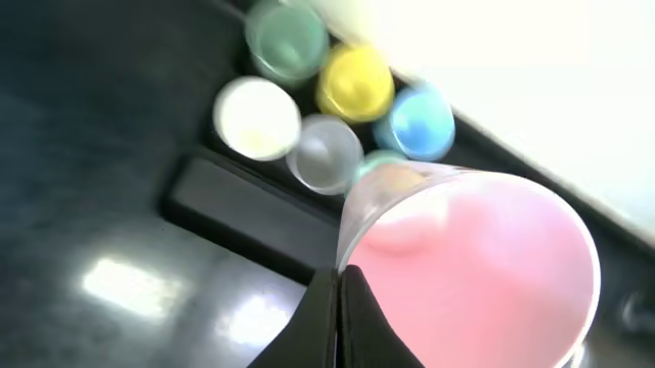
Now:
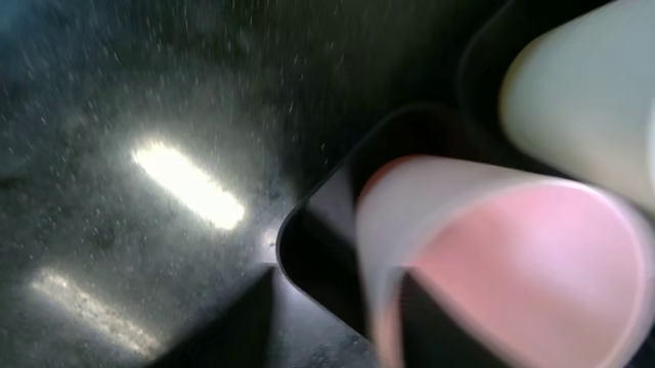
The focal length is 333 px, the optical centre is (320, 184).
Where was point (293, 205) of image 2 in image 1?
[154, 204]
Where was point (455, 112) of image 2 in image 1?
[212, 149]
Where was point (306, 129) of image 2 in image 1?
[151, 171]
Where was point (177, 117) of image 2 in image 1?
[95, 179]
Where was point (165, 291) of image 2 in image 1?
on the gripper
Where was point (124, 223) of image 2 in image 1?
[79, 230]
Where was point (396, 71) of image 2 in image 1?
[182, 140]
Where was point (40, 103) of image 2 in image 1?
[34, 188]
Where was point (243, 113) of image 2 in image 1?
[123, 171]
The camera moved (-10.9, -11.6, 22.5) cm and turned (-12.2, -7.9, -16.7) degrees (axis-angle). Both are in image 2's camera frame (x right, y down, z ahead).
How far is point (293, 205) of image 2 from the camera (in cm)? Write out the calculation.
Match in image 1: (154, 204)
Lens distortion: small
Corrected for the turn = (154, 204) rotated by (12.2, 7.9, 16.7) degrees = (216, 94)
Shift in y = 94 - 205 = -111 px
Pixels from centre = 94 - 184 = -90 px
Depth = (focal length * move down - pixels from centre * move ahead) / shift = (333 * (-11.6) - (-90) * 22.5) / (-111) = (-3862.8 - (-2025)) / (-111) = -1837.8 / (-111) = 16.6 cm
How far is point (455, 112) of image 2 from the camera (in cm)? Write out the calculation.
Match in image 1: (212, 149)
Lens distortion: small
Corrected for the turn = (212, 149) rotated by (12.2, 7.9, 16.7) degrees = (281, 54)
Shift in x = 281 - 455 = -174 px
Pixels from centre = 281 - 320 = -39 px
Depth = (focal length * move right - pixels from centre * move ahead) / shift = (333 * (-10.9) - (-39) * 22.5) / (-174) = (-3629.7 - (-877.5)) / (-174) = -2752.2 / (-174) = 15.8 cm
